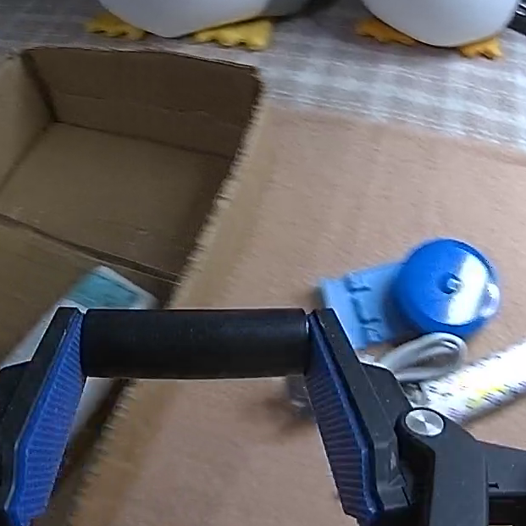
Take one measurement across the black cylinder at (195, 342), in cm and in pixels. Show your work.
Real size ≈ 1.6 cm
Opposite edges: (195, 309), (195, 380)
Size in pixels = 380 - 309 = 71 px
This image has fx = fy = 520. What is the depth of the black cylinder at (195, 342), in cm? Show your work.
Depth = focal length × real size / size in pixels = 520 × 1.6 / 71 = 11.7 cm
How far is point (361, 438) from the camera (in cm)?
7.2
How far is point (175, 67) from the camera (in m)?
0.271
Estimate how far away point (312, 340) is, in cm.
11.0
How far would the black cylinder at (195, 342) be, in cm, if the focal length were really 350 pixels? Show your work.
Depth = focal length × real size / size in pixels = 350 × 1.6 / 71 = 7.9 cm
